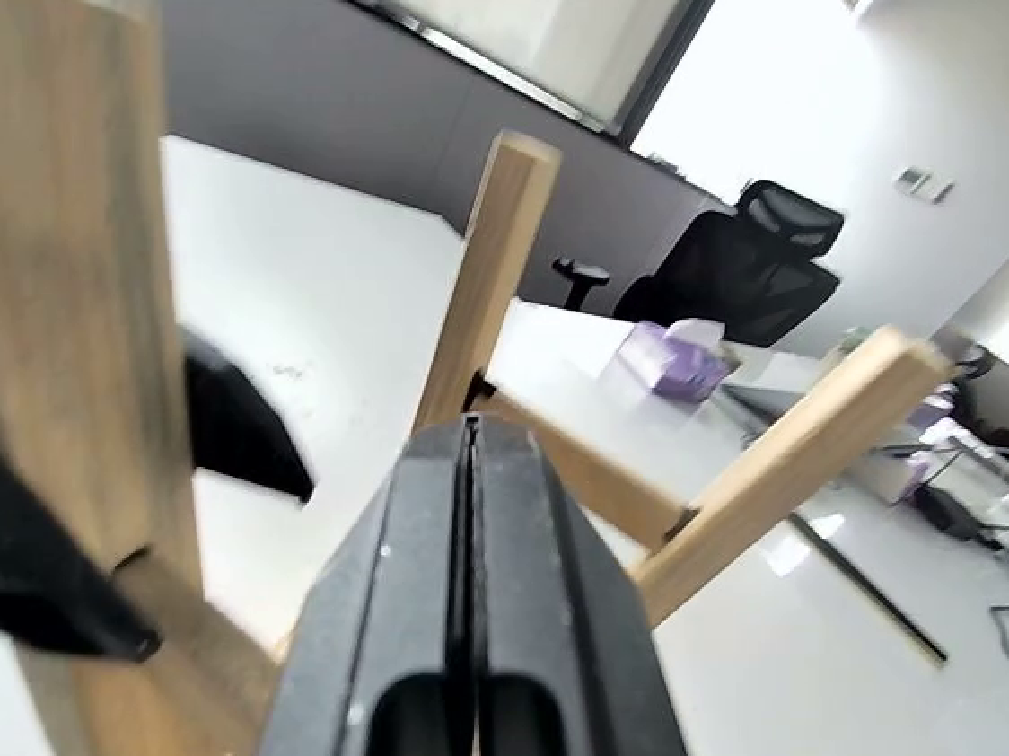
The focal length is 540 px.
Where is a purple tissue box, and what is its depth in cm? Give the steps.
Pixel: (679, 370)
Opposite edges: (623, 343), (715, 387)
Apparent span = sqrt((715 - 623)^2 + (387 - 343)^2) = 102 px
Physical span ≈ 14.2 cm
Distance = focal length * physical span / apparent span = 540 * 14.2 / 102 = 75.2 cm
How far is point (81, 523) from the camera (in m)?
0.09
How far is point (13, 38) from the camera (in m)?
0.06
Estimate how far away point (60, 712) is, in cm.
11.5
